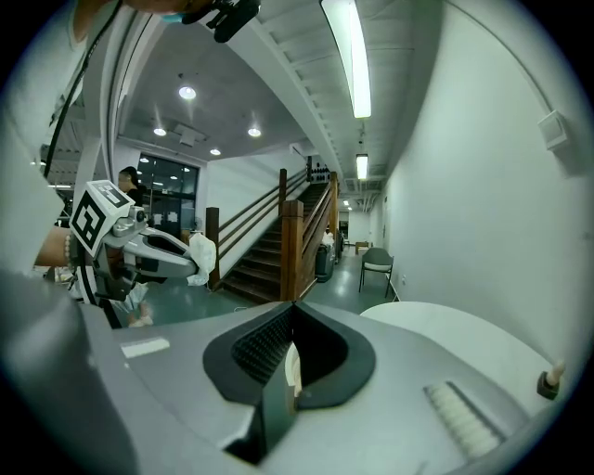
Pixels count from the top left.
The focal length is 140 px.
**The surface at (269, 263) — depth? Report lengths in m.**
The camera is 2.034 meters from the surface at (269, 263).

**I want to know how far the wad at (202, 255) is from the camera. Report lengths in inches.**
It's about 6.8 inches away.

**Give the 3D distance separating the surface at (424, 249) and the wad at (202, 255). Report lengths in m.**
Best guess: 1.550 meters.

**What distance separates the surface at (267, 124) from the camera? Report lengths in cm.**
Looks like 412.9 centimeters.

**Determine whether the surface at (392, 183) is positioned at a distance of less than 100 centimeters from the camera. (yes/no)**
No.

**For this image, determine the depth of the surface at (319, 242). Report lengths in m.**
I'd estimate 2.384 meters.

